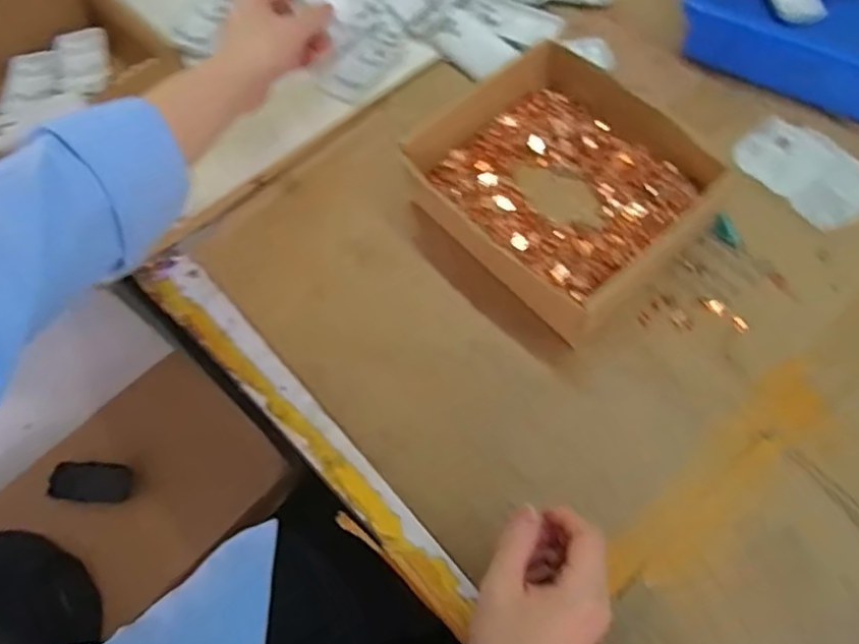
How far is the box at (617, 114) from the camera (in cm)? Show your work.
Edge pixels: (469, 92), (660, 270)
Actual span ~ 22.0 cm
Apparent span = sqrt((660 - 469)**2 + (270 - 92)**2) = 261 px
Focal length ~ 650 px
Depth = focal length * actual span / apparent span = 650 * 22.0 / 261 = 54.8 cm
